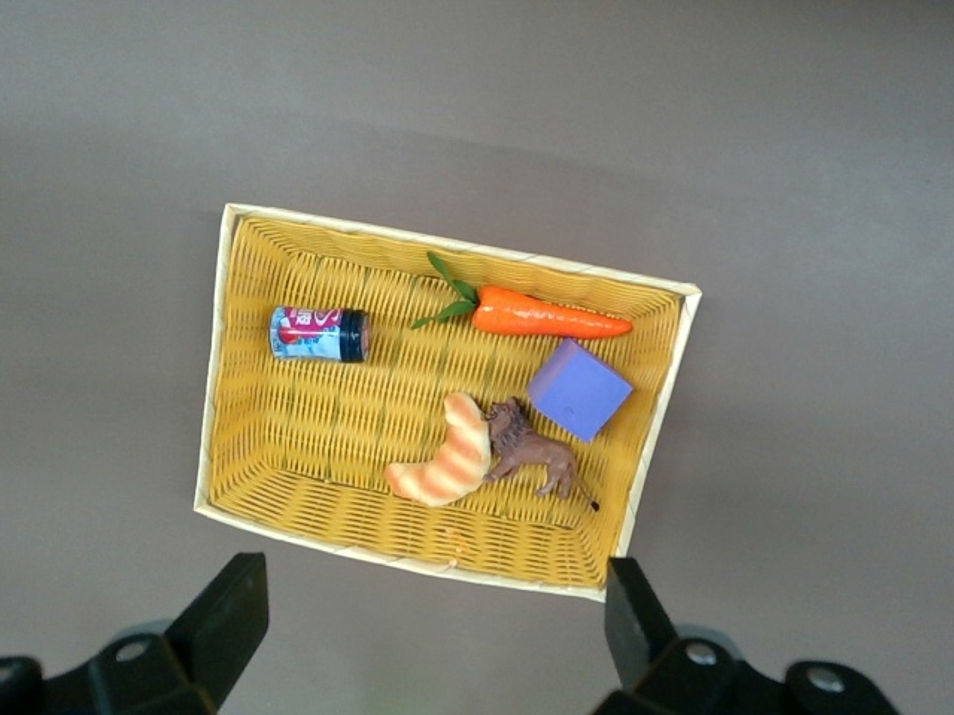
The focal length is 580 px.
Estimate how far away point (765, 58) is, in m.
0.483
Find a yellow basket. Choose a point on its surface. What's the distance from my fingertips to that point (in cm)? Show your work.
Where the fingertips would meet: at (442, 569), depth ≈ 16.4 cm
Yellow basket: at (225, 374), depth ≈ 50.2 cm
Ahead = object depth - fingertip depth = 50.2 - 16.4 = 33.8 cm
Right of the fingertips ≈ -21.2 cm
Down from the fingertips ≈ -4.7 cm
Total distance = √(ahead² + right² + down²) = √(33.8² + (-21.2)² + (-4.7)²) = 40.2 cm
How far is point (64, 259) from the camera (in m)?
0.538
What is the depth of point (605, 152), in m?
0.502
